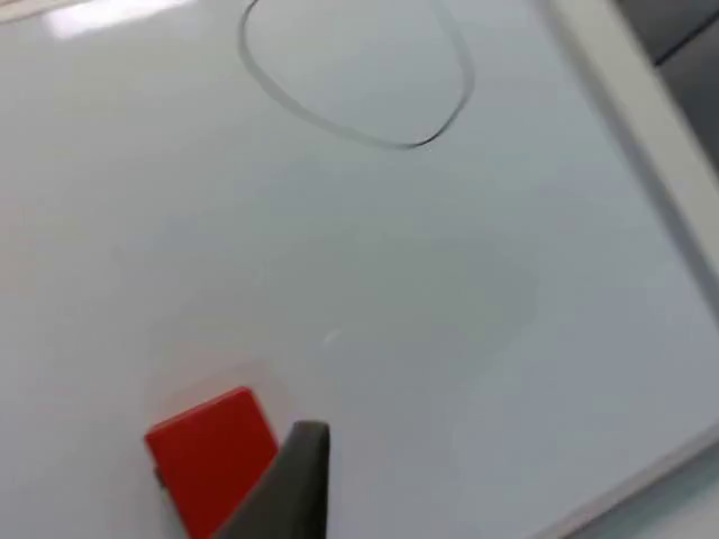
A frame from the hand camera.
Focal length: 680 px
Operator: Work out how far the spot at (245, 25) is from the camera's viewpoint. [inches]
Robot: 14.6 in
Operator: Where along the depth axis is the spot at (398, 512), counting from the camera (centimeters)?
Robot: 34.4 cm
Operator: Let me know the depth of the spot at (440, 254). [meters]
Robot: 0.371 m
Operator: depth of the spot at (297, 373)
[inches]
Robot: 13.5 in
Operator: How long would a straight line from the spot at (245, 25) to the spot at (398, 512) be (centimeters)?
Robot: 26.8 cm
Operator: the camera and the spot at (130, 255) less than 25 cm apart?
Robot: No
